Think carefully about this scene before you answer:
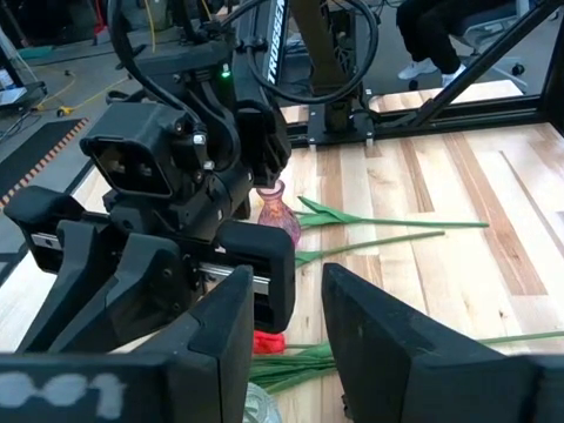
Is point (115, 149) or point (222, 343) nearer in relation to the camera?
point (222, 343)

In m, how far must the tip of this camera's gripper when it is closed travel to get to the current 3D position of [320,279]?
0.415

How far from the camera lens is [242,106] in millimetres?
297

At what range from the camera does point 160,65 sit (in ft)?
0.764

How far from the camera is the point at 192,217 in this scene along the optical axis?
223 millimetres

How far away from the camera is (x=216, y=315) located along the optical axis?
72mm

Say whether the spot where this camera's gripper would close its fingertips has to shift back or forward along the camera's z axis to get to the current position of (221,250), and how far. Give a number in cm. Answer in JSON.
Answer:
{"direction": "forward", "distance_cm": 9.4}

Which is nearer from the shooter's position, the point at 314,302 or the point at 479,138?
the point at 314,302

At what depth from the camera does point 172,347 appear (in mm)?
60

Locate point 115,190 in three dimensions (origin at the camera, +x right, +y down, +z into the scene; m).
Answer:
(-0.098, -0.012, 0.218)

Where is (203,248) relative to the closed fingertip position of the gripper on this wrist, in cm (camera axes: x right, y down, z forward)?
(-4.6, 0.0, 9.8)

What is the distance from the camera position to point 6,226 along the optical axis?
215.4cm

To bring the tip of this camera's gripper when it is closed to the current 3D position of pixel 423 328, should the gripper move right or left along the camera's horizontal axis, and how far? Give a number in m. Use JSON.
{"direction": "right", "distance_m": 0.022}

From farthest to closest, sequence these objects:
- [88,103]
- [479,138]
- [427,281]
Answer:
[88,103]
[479,138]
[427,281]

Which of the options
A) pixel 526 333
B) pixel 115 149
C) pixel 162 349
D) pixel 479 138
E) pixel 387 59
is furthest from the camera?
pixel 387 59

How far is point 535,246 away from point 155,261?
0.499 metres

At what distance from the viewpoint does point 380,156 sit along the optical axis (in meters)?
0.706

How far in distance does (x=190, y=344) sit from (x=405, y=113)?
771 mm

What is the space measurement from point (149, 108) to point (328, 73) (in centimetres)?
47.6

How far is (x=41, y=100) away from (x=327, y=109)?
13.059ft

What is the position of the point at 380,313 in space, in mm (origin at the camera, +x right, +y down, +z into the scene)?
(19, 20, 75)

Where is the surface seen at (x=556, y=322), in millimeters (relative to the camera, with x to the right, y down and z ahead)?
(293, 119, 424)

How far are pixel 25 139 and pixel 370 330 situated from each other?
3.816 meters

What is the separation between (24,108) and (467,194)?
420.2 centimetres

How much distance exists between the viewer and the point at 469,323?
436 millimetres

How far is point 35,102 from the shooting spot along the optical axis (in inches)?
142.43

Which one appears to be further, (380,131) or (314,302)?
(380,131)
